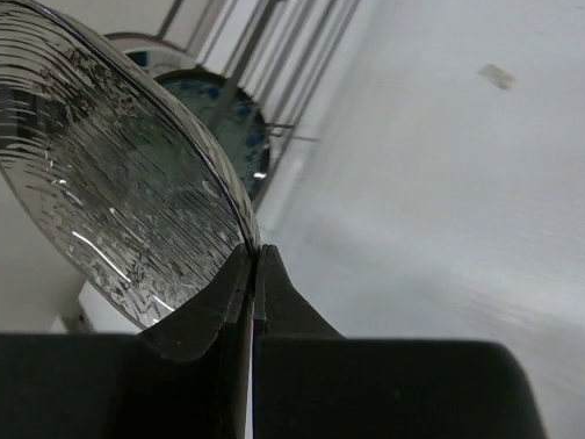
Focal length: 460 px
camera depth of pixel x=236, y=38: 65.7 cm
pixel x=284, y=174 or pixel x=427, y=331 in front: pixel x=427, y=331
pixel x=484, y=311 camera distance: 26.1 cm
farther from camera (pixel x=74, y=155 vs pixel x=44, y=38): pixel x=74, y=155
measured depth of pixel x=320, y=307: 35.0 cm
